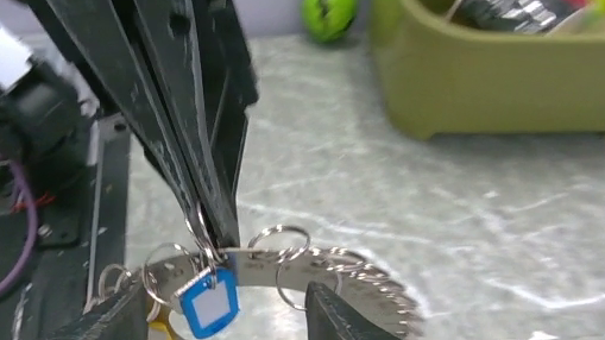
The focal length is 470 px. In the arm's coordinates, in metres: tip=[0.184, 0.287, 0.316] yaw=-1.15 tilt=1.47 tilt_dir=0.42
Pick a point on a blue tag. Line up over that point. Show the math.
Blue tag: pixel (207, 301)
Where the gripper would land: (227, 331)
Offset right in the picture ≈ -0.007 m
Offset up in the picture ≈ 0.008 m
Picture right, in the arm's axes = (cos(yaw), sin(yaw)) = (cos(-1.15), sin(-1.15)) = (0.408, -0.913)
Picture up, in the arm's axes = (-sin(yaw), cos(yaw)) = (0.913, 0.408)
Move = offset right · picture right + offset up · picture up = -0.007 · (0.408, -0.913) + 0.008 · (0.913, 0.408) = (0.004, 0.010) m
New position = tip + move = (0.184, 0.287) + (0.004, 0.010) = (0.188, 0.297) m
Length of the move = √(0.004² + 0.010²) = 0.011 m
Already lined up (within 0.02 m)? 0.011 < 0.02, so yes
